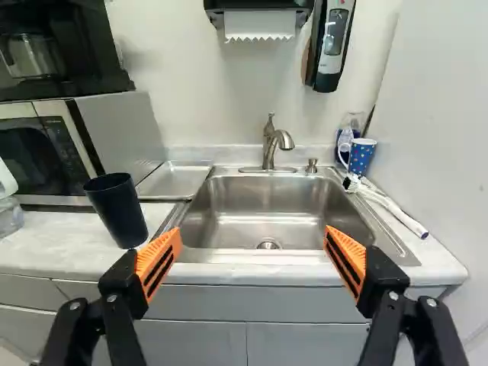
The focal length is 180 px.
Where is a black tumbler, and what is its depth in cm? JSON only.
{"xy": [110, 192], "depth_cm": 35.8}
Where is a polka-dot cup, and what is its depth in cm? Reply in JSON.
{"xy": [361, 148], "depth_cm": 68.6}
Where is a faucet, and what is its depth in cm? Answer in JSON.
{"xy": [280, 137], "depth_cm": 57.3}
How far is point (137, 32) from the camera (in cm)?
66.1
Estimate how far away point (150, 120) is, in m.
0.728
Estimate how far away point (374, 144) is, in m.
0.690
